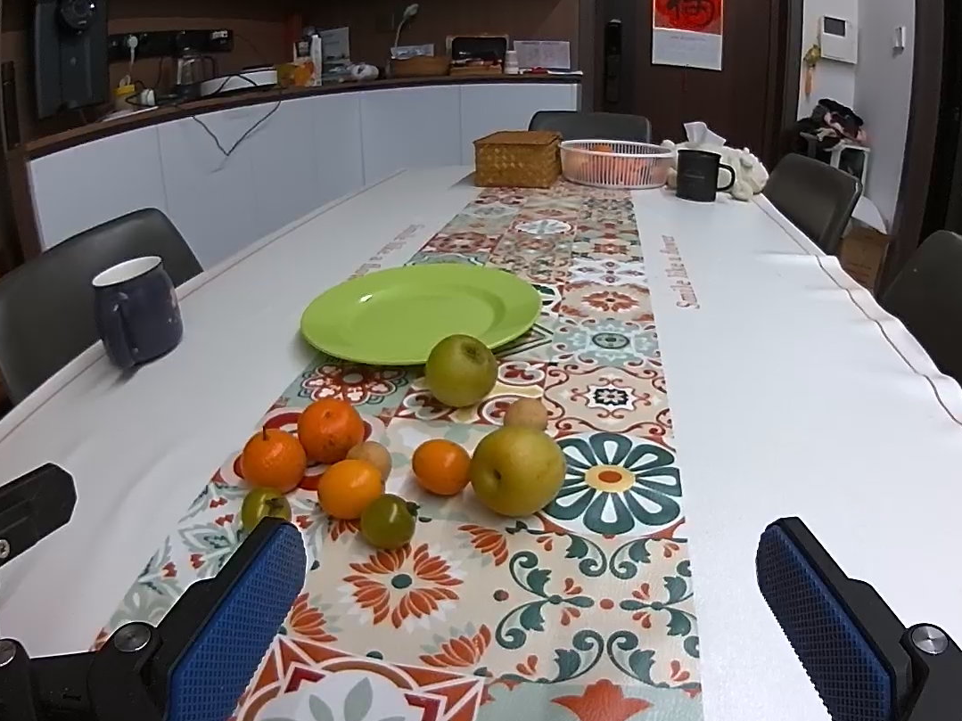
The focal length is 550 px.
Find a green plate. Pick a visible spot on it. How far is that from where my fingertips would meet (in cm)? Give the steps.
Where the fingertips would meet: at (536, 508), depth ≈ 12.9 cm
Green plate: at (387, 316), depth ≈ 50.3 cm
Forward = object depth - fingertip depth = 50.3 - 12.9 = 37.4 cm
Right of the fingertips ≈ -13.6 cm
Down from the fingertips ≈ -7.4 cm
Straight-line distance = √(forward² + right² + down²) = √(37.4² + (-13.6)² + (-7.4)²) = 40.5 cm
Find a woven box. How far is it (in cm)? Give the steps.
Location: (511, 155)
Opposite edges: (475, 159), (559, 159)
Size in the image = 559 - 475 = 84 px
Actual size ≈ 17.0 cm
Depth = focal length × actual size / size in the image = 550 × 17.0 / 84 = 111.3 cm
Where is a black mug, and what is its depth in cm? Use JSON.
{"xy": [134, 296], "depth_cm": 40.1}
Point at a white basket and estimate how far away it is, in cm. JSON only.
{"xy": [590, 159], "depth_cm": 107.2}
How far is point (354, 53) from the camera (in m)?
2.171
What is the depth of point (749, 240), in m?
0.780
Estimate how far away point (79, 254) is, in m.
0.508
